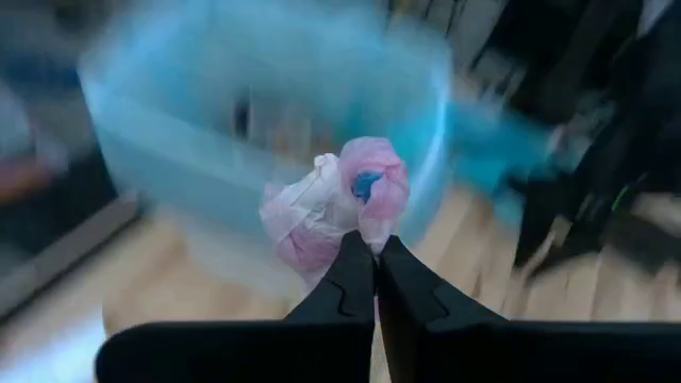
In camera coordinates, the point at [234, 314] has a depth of 417 millimeters.
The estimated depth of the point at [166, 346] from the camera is 34 millimeters.
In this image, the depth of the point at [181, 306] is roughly 412 millimeters.
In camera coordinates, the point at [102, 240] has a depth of 437 millimeters.
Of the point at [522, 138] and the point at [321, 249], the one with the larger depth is the point at [522, 138].
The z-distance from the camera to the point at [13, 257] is 411 millimeters.
